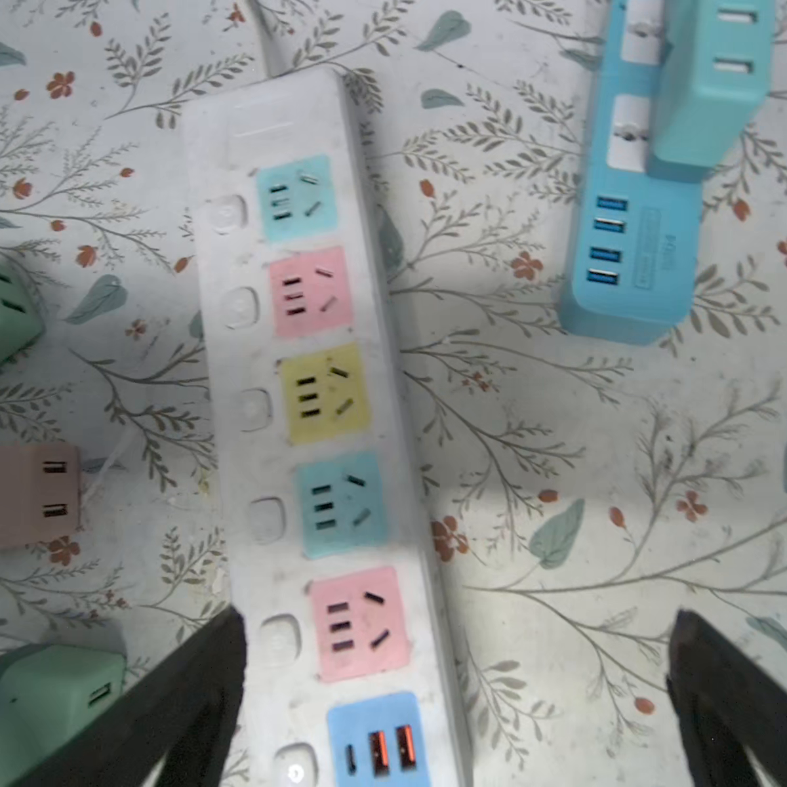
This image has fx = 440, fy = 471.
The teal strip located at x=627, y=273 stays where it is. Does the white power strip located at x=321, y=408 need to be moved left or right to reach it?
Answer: right
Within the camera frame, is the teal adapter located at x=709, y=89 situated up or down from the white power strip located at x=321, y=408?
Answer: up
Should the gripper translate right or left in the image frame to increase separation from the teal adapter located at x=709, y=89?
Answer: left
